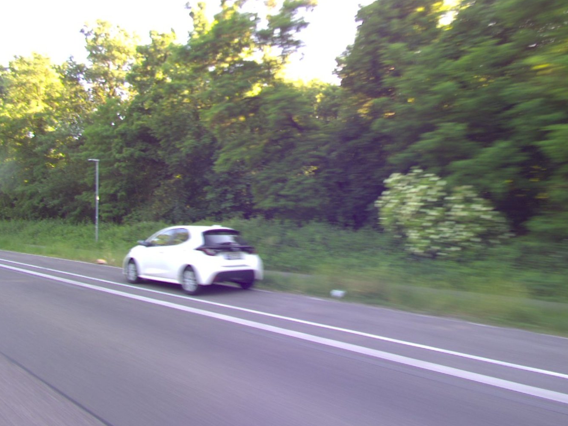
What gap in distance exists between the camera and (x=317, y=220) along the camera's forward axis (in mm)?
18978

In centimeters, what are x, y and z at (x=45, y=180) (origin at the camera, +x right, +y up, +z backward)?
(-1976, 266, -3588)

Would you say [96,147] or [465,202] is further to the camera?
[96,147]

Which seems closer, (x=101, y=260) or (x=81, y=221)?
(x=101, y=260)

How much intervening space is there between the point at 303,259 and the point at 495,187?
645 cm

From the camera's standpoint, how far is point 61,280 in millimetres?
11274

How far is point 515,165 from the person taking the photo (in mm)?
11337

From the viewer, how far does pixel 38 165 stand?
40.4m

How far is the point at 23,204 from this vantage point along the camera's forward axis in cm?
4530

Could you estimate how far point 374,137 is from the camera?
55.4 ft

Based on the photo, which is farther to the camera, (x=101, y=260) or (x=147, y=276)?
(x=101, y=260)

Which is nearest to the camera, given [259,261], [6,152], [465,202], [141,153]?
[259,261]

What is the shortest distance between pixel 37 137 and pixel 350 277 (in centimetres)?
4145

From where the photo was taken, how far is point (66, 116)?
38.7m

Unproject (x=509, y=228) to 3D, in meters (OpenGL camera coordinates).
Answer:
(6.35, -0.42, -11.88)

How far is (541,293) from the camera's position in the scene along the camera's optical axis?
31.3ft

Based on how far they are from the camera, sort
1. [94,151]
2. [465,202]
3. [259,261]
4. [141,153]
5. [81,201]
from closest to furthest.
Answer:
1. [259,261]
2. [465,202]
3. [141,153]
4. [94,151]
5. [81,201]

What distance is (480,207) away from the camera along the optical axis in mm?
11410

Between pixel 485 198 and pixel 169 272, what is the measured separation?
8515 millimetres

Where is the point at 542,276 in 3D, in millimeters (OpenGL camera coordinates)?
(5914, -1420, -9625)

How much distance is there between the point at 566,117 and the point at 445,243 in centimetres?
425

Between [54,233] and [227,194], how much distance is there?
14863mm

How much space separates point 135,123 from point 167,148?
3050 millimetres
